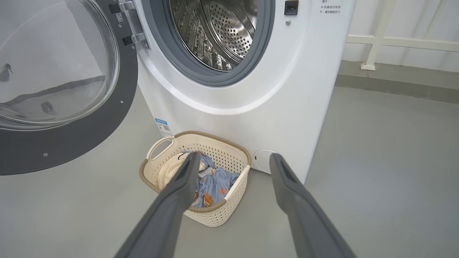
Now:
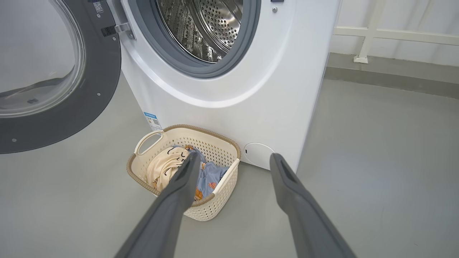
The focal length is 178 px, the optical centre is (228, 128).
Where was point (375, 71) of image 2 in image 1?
[383, 78]
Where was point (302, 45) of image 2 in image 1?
[315, 55]
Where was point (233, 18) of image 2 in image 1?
[242, 28]
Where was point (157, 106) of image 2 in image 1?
[168, 112]
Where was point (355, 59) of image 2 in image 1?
[362, 66]
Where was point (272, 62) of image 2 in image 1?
[285, 71]
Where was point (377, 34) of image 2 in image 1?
[384, 42]
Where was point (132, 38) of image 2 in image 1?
[147, 48]
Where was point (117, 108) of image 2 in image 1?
[127, 114]
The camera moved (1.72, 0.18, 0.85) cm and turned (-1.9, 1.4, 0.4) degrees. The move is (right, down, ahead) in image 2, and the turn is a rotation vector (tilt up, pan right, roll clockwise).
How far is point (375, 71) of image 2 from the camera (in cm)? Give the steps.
Same point in image 1: (383, 78)
Lens distortion: too large to triangulate
Depth ≈ 85.0 cm
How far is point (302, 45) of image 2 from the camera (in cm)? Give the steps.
Same point in image 1: (315, 55)
Lens distortion: small
Without the rotation = (315, 55) rotated by (1.9, -1.4, -0.4) degrees = (310, 48)
Disparity in x = 310 - 302 = 8 px, too small to triangulate
Depth ≈ 28.1 cm
